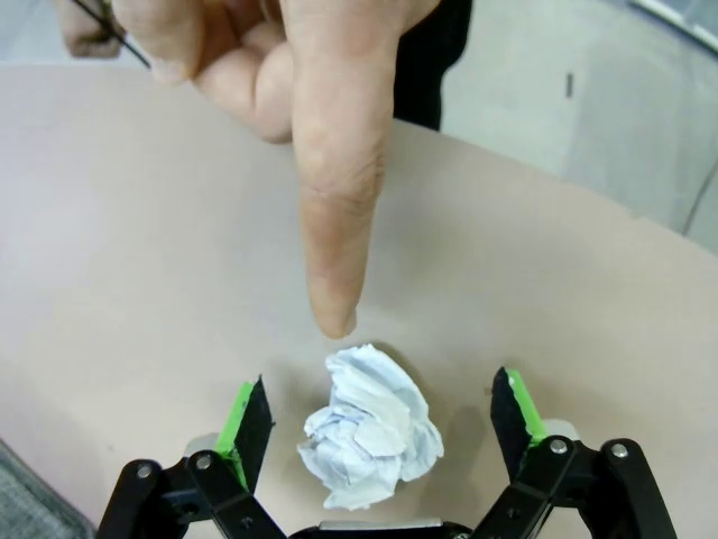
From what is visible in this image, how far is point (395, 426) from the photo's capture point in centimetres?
12.8

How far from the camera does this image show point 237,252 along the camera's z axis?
0.582 ft

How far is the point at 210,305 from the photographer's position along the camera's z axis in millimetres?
178

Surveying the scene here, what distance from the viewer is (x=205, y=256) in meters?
0.180

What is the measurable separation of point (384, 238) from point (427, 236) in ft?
0.059

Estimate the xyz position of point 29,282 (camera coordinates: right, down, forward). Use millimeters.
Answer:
(-205, 2, 199)

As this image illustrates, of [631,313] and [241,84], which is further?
[631,313]

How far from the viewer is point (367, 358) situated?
150 mm

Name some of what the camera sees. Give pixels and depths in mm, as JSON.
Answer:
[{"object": "table", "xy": [136, 225], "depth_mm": 187}, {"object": "crumpled white paper ball", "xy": [370, 429], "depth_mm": 124}]

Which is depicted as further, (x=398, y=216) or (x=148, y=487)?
(x=398, y=216)

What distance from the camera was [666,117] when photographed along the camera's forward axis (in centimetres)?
96.5

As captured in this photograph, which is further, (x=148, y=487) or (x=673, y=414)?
(x=673, y=414)

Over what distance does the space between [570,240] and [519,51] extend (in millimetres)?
1198

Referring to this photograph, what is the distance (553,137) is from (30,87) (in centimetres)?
117.6

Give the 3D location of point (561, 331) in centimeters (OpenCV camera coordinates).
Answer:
(8.4, 2.2, 15.5)

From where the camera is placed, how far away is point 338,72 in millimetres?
79

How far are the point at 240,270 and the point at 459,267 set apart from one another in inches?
3.68

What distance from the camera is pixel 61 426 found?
191 millimetres
